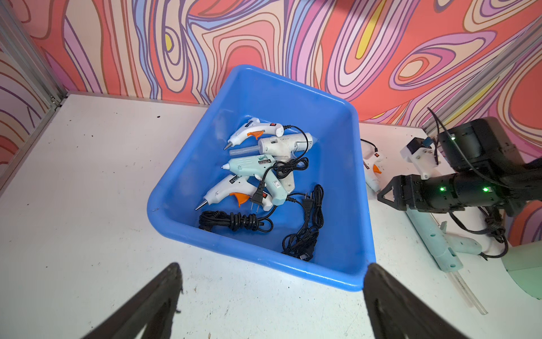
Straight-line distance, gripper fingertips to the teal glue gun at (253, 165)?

Roughly 11.9 inches.

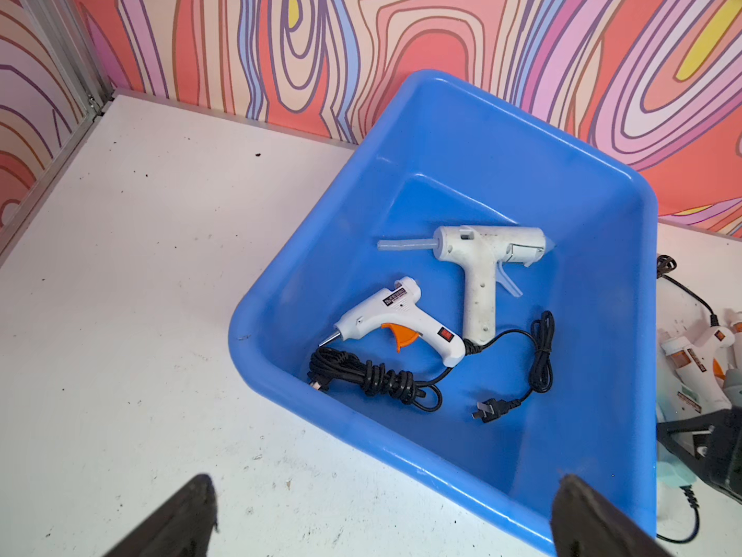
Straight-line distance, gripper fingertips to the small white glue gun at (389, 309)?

Roughly 10.9 inches.

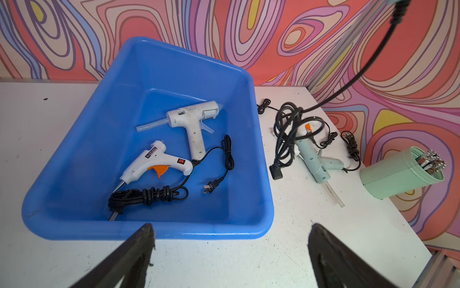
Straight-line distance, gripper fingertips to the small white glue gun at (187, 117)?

Roughly 13.8 inches.

